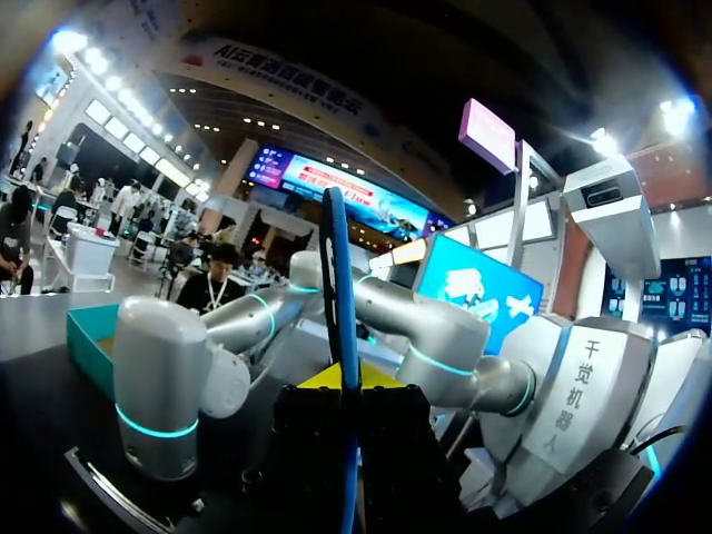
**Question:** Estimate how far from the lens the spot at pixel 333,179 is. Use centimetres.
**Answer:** 630.7 cm, roughly.

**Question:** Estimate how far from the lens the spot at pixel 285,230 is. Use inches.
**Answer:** It's 255.2 in away.

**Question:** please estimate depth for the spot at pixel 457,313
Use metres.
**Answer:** Approximately 0.340 m.

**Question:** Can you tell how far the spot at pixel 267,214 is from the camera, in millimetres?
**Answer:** Roughly 6370 mm from the viewpoint.

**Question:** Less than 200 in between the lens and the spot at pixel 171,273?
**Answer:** yes

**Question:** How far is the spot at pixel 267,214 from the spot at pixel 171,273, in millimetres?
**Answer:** About 4489 mm.

